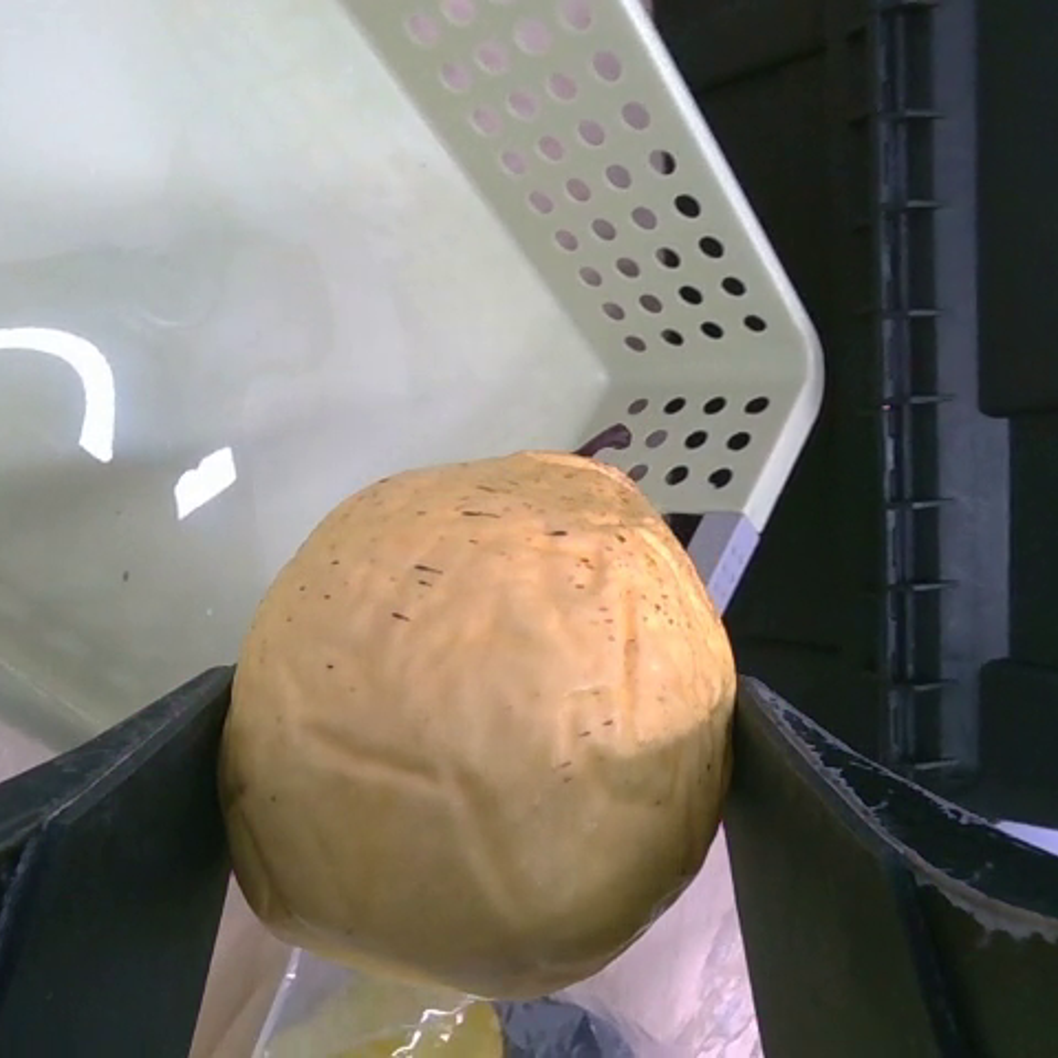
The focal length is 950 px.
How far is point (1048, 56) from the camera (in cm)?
25.2
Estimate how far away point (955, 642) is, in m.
0.285
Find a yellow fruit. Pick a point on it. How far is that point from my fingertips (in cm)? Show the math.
Where the fingertips would meet: pixel (485, 690), depth: about 14.8 cm
Yellow fruit: pixel (477, 737), depth: about 10.7 cm
Forward = object depth - fingertip depth = 10.7 - 14.8 = -4.1 cm
Right of the fingertips: about 0.1 cm
Down from the fingertips: about -0.2 cm
Distance = sqrt(forward^2 + right^2 + down^2) = sqrt((-4.1)^2 + 0.1^2 + (-0.2)^2) = 4.1 cm
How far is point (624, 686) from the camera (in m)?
0.112
